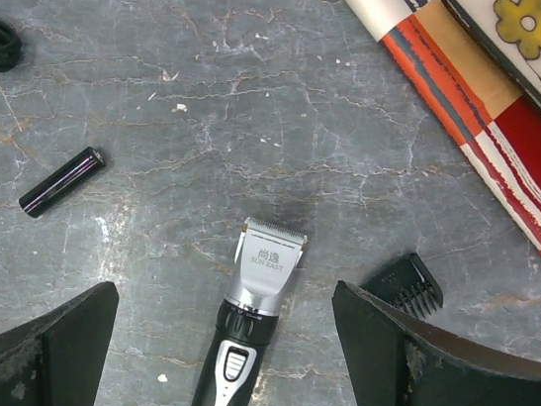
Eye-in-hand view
1. If you reflected this image in a mirror held along its side edge, would the reflection show the comb at column 404, row 283 to the left or right of the battery at column 89, row 161?
[A] right [B] left
B
2. To switch this shot from landscape to portrait, suppose you rotate it a quarter turn to the right, clockwise. Would the clipper at column 269, row 251 then sit above or below the battery at column 89, row 161?
[A] above [B] below
B
3. Which way, right or left, should the view swing so the shot moves off the clipper at column 269, row 251 and onto the comb at column 404, row 283?
[A] left [B] right
B
